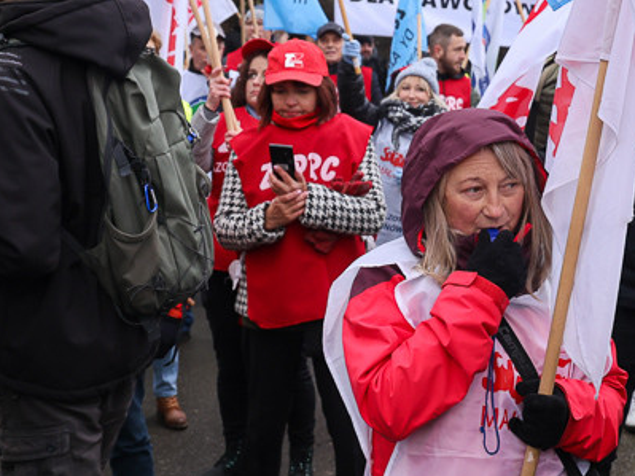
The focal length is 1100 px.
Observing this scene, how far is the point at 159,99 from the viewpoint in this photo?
3072 mm

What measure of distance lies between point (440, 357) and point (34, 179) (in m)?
1.14

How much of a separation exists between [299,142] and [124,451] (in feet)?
4.53

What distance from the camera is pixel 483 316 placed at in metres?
2.23

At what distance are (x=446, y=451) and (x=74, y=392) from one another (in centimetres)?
107

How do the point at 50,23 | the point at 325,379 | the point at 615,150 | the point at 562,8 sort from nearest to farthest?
the point at 615,150 → the point at 50,23 → the point at 562,8 → the point at 325,379

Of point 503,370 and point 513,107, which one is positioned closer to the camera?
point 503,370

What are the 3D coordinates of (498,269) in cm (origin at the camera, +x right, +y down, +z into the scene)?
(38, 7, 231)

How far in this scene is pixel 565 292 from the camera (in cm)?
218

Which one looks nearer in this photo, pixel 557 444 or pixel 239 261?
pixel 557 444

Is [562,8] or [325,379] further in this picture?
[325,379]

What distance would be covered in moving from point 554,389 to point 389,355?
35cm

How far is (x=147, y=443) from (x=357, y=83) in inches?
169

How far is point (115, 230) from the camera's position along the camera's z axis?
9.47ft

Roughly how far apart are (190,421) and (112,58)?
3197 mm

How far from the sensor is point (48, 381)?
9.45 ft

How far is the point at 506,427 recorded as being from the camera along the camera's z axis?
2.32 metres

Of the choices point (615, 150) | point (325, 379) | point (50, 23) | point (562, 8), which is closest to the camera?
point (615, 150)

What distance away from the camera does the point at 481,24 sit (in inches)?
373

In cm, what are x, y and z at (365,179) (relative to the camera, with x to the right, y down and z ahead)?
(19, -24, 440)

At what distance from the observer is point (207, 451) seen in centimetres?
533

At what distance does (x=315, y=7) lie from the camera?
791 cm

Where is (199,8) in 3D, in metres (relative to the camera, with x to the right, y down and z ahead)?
(-0.55, -1.07, 5.16)
